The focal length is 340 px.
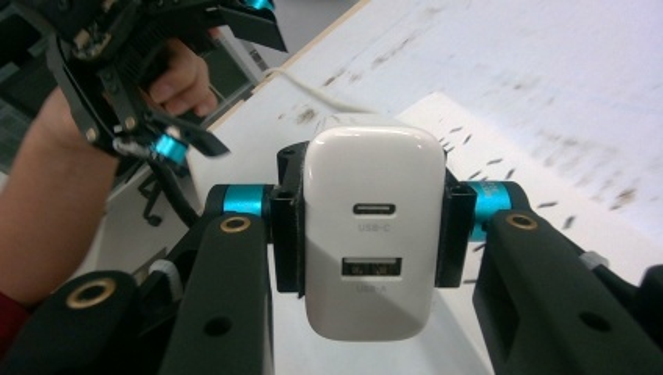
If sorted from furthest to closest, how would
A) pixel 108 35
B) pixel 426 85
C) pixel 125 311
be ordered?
1. pixel 426 85
2. pixel 108 35
3. pixel 125 311

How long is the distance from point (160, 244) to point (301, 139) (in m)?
1.99

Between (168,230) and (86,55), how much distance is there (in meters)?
2.15

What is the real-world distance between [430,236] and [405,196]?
0.01 metres

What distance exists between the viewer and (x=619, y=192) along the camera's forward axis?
0.19m

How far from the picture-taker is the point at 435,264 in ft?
0.29

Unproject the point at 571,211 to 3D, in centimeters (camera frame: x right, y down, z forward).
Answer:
(11.7, 1.2, 16.4)

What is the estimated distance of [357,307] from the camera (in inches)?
3.51

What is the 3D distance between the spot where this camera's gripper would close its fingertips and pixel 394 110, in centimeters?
24.8

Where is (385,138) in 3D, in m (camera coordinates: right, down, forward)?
(0.013, -0.011, 0.080)

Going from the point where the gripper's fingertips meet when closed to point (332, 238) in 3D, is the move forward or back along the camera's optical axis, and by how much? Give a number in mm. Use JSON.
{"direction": "back", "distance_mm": 27}

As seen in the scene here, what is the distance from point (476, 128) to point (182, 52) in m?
0.20

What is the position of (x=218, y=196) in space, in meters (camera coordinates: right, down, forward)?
(-0.029, 0.002, 0.089)

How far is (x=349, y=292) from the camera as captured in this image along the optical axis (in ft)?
0.29

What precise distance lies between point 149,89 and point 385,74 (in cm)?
26.2

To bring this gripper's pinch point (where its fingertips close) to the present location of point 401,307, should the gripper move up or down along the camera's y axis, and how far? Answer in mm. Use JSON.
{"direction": "down", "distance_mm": 25}

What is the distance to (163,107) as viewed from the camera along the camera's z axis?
0.23 metres

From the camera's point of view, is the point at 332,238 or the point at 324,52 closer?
the point at 332,238

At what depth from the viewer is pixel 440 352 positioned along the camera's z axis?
18.3 cm

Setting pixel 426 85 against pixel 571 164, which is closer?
pixel 571 164

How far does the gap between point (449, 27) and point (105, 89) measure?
352 millimetres

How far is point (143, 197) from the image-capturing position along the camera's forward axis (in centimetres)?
265.8

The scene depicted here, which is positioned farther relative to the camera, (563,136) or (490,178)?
(563,136)

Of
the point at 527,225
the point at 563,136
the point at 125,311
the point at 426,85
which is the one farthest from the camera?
the point at 426,85

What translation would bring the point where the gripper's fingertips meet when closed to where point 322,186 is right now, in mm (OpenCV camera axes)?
(-11, -7, -31)

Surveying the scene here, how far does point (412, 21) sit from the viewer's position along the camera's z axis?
44.4 cm

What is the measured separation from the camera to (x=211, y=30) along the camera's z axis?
215 mm
